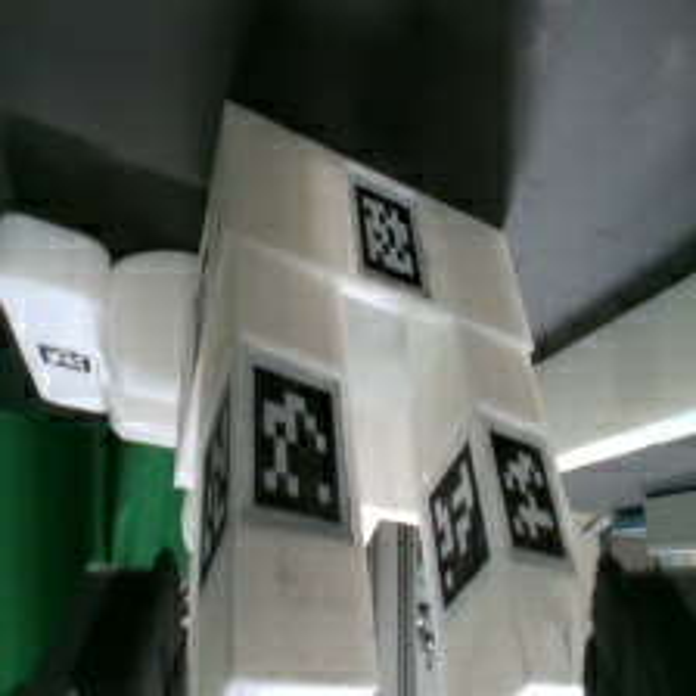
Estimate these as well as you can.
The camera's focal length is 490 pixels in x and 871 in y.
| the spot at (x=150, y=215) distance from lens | 18.5 cm |
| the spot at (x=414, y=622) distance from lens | 196.7 cm |
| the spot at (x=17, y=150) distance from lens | 16.2 cm |
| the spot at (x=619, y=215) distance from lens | 17.1 cm |
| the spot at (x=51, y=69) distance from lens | 13.7 cm |
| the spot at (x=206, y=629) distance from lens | 10.2 cm |
